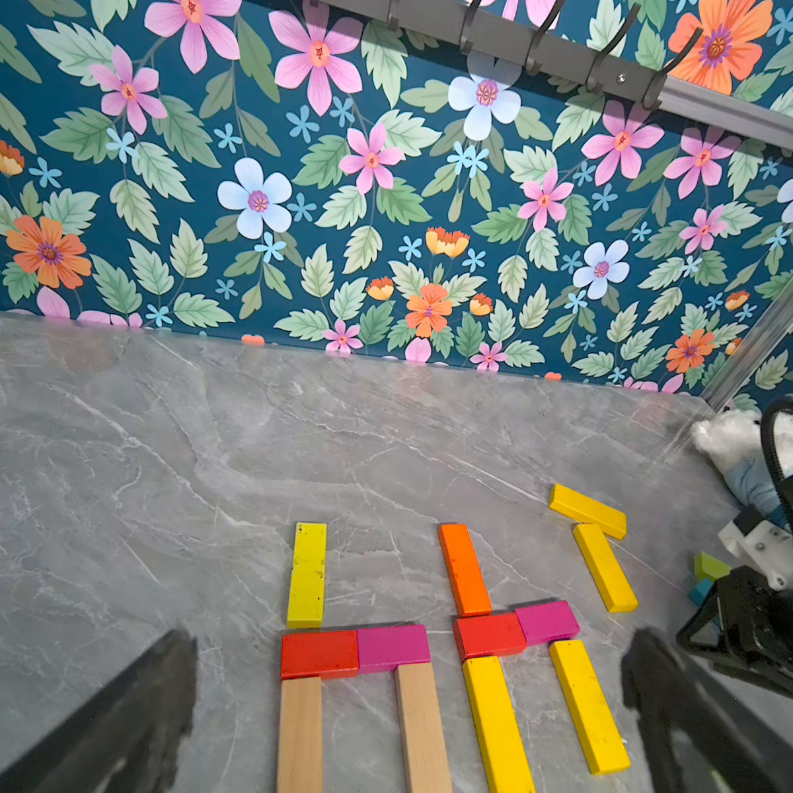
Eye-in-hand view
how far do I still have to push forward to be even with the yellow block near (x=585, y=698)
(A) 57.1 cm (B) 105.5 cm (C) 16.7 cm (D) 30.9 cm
C
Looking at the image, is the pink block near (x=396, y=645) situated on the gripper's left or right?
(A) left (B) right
A
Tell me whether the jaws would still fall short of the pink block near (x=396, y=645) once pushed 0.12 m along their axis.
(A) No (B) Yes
B
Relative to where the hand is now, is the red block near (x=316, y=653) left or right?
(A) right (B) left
B
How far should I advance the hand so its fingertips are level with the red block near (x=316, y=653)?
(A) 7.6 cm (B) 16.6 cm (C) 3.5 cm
B
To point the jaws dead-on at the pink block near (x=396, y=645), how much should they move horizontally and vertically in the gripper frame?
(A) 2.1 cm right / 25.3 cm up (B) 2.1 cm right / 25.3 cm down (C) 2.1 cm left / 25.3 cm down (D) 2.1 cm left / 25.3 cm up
C
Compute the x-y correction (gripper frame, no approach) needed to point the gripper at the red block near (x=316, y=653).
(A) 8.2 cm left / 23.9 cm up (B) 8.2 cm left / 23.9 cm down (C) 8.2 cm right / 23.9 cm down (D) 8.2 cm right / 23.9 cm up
B
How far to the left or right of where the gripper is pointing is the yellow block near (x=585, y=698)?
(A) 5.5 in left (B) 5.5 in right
B
